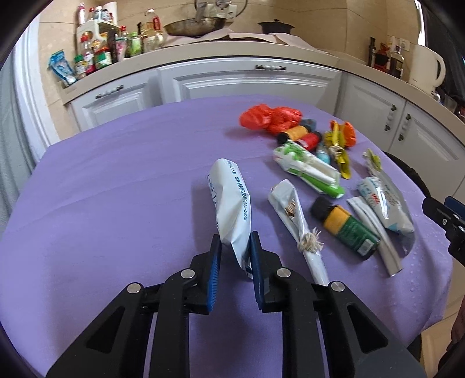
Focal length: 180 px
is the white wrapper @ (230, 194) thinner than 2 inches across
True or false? true
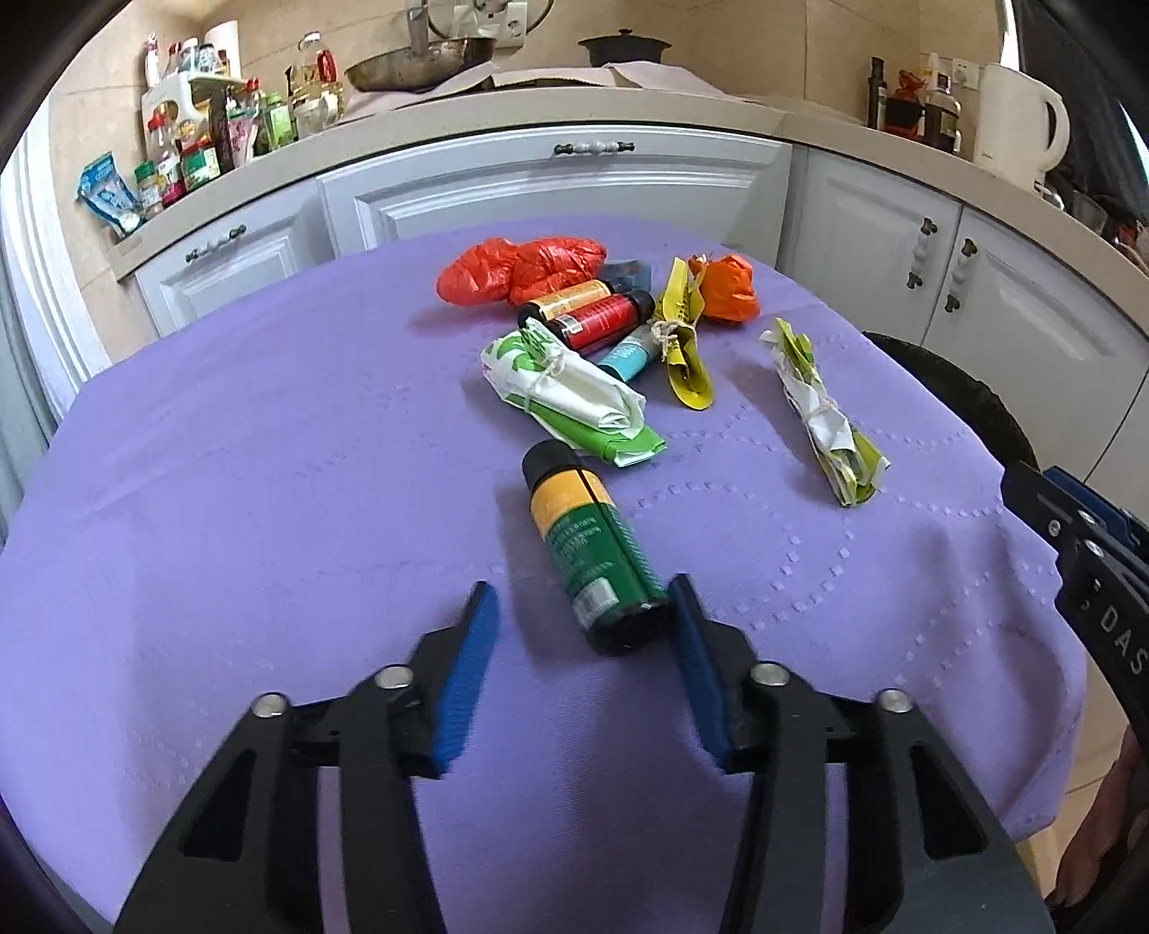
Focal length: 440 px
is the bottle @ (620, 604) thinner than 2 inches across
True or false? true
